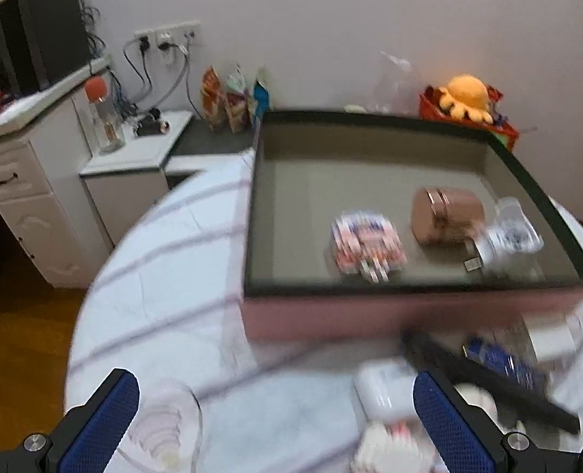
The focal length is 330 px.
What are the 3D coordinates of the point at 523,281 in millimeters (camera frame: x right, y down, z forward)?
(155, 25, 180)

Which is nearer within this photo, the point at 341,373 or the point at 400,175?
the point at 341,373

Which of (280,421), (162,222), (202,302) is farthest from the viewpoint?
(162,222)

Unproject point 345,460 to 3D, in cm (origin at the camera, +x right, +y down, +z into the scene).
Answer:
(3.2, 12.3, 15.2)

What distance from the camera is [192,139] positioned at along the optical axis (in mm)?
1064

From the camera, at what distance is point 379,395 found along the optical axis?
16.6 centimetres

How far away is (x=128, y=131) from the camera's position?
3.460ft

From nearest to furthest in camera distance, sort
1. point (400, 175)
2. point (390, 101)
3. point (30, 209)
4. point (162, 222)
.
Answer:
point (162, 222) < point (400, 175) < point (30, 209) < point (390, 101)

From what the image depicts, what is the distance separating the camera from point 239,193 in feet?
1.064

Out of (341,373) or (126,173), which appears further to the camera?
(126,173)

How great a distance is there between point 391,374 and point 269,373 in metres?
0.075

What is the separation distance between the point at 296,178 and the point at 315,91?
0.899 meters

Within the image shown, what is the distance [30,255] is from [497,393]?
1.335 m

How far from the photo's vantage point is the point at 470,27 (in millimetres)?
867

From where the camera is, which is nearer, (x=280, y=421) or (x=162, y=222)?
(x=280, y=421)

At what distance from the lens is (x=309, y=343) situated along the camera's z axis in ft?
0.683

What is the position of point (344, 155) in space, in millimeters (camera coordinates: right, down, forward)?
(60, -93, 366)

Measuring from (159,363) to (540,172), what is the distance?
169.8cm

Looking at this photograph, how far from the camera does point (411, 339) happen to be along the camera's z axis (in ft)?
0.592

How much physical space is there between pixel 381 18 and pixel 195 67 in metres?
0.663

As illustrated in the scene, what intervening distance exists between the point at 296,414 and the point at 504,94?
1.360 metres

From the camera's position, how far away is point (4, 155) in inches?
25.52

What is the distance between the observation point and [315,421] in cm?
17.0
